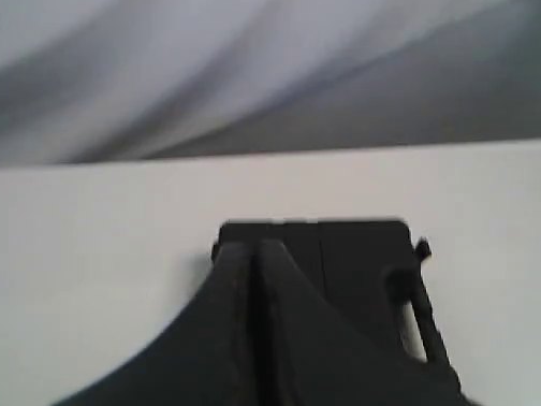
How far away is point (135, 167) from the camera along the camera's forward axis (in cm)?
79.4

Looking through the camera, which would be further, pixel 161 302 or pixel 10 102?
pixel 10 102

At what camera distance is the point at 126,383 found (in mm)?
64

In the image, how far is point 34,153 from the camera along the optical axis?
1065mm

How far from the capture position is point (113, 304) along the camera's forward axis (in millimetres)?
588

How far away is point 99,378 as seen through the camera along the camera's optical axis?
0.52m

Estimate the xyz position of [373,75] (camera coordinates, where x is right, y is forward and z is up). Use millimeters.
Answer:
(201, 1033, 250)

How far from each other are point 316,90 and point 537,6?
42.6 centimetres

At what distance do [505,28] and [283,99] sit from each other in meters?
0.43

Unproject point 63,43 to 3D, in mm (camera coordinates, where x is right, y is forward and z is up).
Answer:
(-374, 929, 288)

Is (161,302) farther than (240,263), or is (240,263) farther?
(161,302)

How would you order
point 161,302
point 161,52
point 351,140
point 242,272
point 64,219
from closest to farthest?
point 242,272 < point 161,302 < point 64,219 < point 161,52 < point 351,140

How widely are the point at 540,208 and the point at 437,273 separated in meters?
0.19

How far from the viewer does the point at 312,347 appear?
0.08 metres

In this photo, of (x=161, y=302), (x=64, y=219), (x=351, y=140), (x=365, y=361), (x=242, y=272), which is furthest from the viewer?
(x=351, y=140)

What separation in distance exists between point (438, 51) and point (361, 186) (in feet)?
1.42

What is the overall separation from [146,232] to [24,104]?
19.85 inches

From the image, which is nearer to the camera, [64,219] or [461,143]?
[64,219]

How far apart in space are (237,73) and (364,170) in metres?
0.36

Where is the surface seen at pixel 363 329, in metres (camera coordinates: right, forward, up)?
(0.082, 0.485, -0.111)

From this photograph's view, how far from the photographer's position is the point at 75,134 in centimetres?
104.7

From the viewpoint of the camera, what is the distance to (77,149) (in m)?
1.07

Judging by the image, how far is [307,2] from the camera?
930mm
